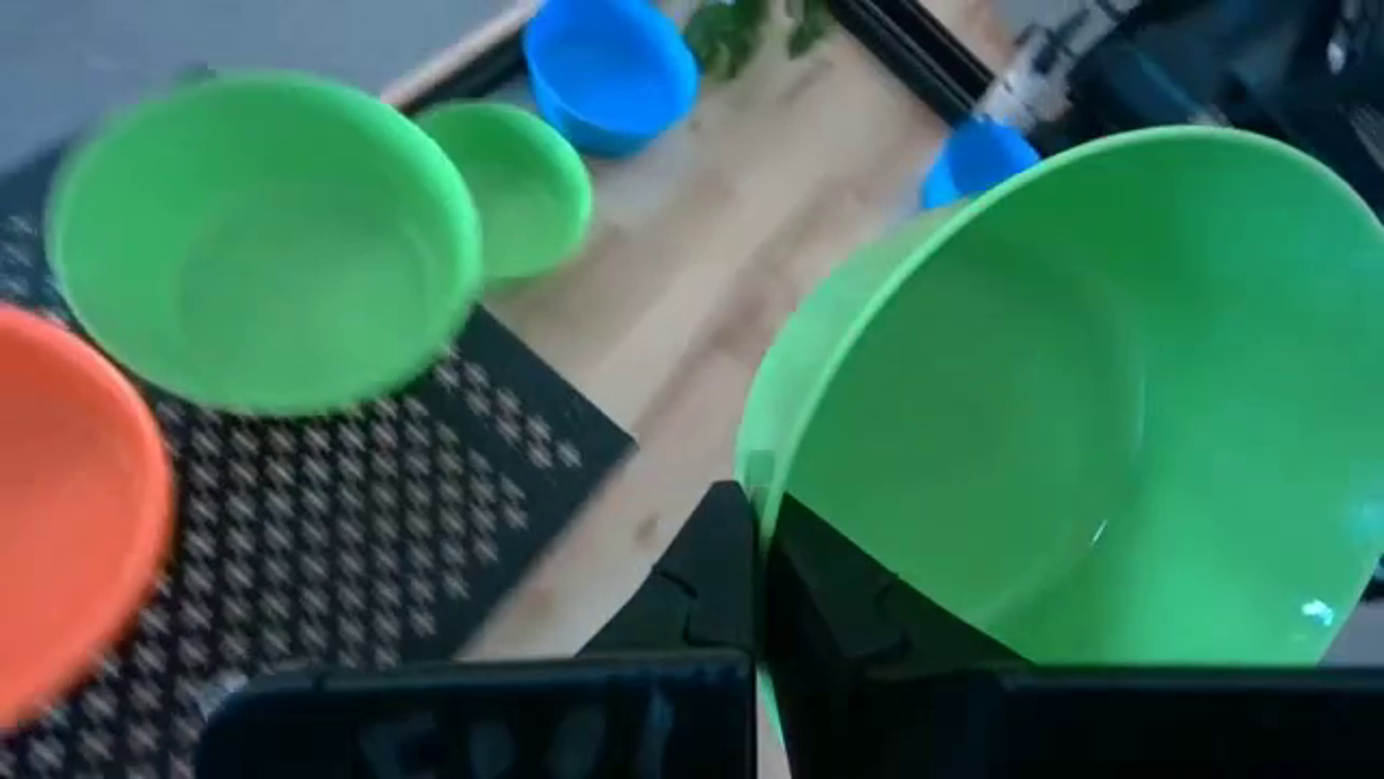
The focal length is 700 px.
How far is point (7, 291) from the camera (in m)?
0.23
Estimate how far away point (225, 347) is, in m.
0.24
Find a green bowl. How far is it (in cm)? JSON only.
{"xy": [267, 230], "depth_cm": 26.1}
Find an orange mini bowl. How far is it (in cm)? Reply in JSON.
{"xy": [83, 457], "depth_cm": 20.8}
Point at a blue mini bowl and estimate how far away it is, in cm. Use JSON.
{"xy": [613, 63], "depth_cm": 51.1}
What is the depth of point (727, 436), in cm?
47.7
